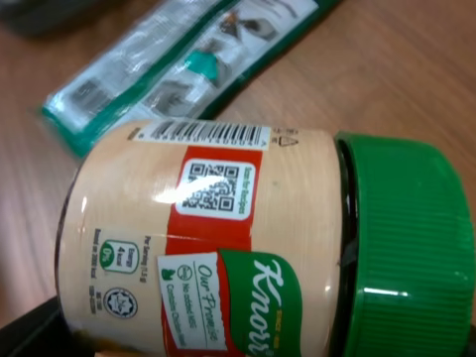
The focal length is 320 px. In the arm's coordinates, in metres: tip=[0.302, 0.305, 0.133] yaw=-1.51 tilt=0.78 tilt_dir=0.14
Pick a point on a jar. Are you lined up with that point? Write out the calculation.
Jar: pixel (262, 241)
Spot straight below the gripper: (244, 295)
Error right in the image ≈ 0.007 m
Error up in the image ≈ 0.010 m
Image right, in the arm's axes = (cos(yaw), sin(yaw)) = (cos(-1.51), sin(-1.51)) = (0.061, -0.998)
Image up, in the arm's axes = (-sin(yaw), cos(yaw)) = (0.998, 0.061)
Move = error right · image right + error up · image up = 0.007 · (0.061, -0.998) + 0.010 · (0.998, 0.061) = (0.010, -0.006) m
Goal = tip + move = (0.302, 0.305) + (0.010, -0.006) = (0.312, 0.299) m
Distance to move = √(0.010² + (-0.006)²) = 0.012 m
Lined up (within 0.02 m)? 0.012 < 0.02, so yes
